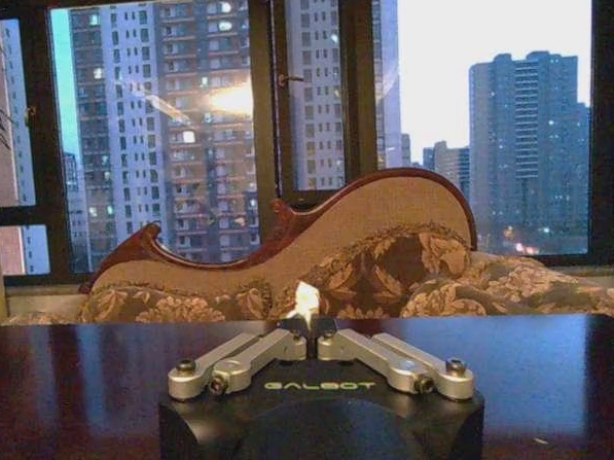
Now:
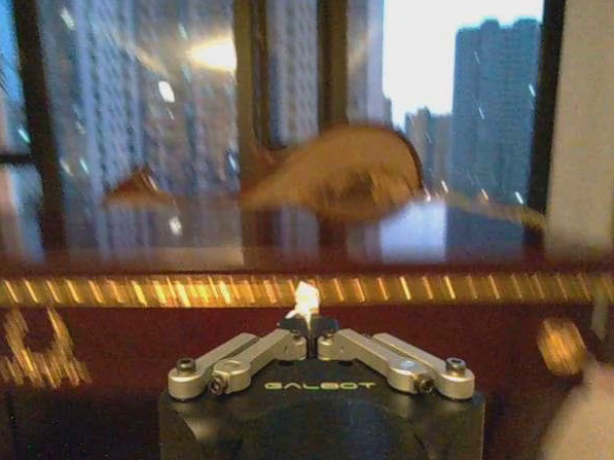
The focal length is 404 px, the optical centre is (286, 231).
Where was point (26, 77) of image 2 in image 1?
[36, 130]
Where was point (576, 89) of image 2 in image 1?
out of view
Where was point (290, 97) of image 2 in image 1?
[314, 139]
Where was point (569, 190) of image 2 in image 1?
out of view
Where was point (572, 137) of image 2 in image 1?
out of view
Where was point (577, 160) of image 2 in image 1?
out of view
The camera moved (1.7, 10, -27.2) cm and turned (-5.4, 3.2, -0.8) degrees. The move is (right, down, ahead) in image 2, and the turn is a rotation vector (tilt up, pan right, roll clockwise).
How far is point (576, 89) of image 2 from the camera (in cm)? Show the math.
Same point in image 1: out of view, so can't triangulate
Depth ≈ 182.9 cm
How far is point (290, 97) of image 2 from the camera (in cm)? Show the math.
Same point in image 1: (314, 139)
Lens distortion: small
Corrected for the turn = (314, 139) rotated by (5.4, -3.2, 0.8) degrees = (293, 98)
Disparity in x = 293 - 290 = 3 px, too small to triangulate
Depth ≈ 254.6 cm
